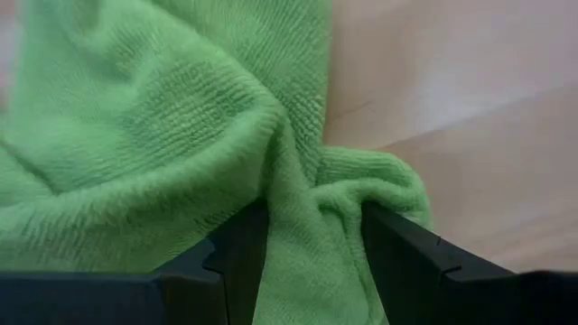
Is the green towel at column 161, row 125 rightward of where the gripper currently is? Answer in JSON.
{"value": false}
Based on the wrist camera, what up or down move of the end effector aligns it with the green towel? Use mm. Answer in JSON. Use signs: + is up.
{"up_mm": 36}
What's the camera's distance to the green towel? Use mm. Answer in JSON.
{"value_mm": 89}
